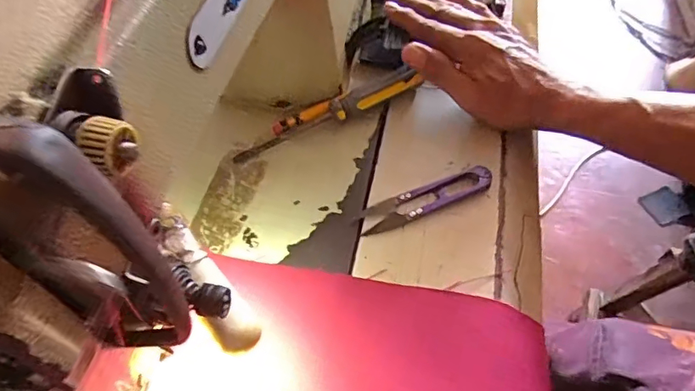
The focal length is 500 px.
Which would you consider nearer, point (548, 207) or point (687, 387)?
point (687, 387)

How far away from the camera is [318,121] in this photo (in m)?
0.407

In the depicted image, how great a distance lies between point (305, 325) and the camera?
0.304m

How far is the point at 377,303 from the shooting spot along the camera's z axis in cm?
31.2

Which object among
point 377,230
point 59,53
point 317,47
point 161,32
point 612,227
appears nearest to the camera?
point 59,53

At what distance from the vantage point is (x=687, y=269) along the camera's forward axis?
0.776 meters

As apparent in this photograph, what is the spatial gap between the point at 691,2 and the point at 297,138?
71.14 inches

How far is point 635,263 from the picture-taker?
1174mm

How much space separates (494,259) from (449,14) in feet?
0.652

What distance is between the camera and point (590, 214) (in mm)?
1298

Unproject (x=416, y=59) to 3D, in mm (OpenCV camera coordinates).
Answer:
(53, -104, 387)

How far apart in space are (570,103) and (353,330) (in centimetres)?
22.9

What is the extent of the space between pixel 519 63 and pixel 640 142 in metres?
0.106

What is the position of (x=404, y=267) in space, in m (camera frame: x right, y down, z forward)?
(0.038, 0.047, 0.330)

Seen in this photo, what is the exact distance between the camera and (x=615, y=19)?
1.699 m

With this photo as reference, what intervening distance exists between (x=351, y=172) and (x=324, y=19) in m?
0.114

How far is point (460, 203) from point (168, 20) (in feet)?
0.784

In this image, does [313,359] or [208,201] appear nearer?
[313,359]

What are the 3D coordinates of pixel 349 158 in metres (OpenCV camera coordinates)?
(0.002, -0.029, 0.391)

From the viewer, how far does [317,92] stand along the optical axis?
0.420 meters

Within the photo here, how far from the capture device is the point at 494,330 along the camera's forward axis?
299 mm

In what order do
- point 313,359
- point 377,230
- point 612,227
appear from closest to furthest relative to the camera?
point 313,359
point 377,230
point 612,227

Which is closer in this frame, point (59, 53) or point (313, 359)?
point (59, 53)
